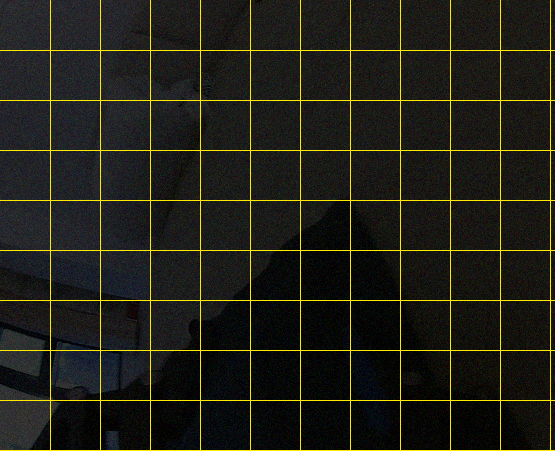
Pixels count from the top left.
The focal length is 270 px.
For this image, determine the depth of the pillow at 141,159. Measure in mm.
981 mm
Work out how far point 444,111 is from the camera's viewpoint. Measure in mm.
97 mm
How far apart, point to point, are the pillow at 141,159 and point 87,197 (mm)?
1349 mm
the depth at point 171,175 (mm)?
1062 mm
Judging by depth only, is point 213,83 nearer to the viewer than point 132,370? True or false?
true
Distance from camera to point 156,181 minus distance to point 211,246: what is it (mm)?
664 mm
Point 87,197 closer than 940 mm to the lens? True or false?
false
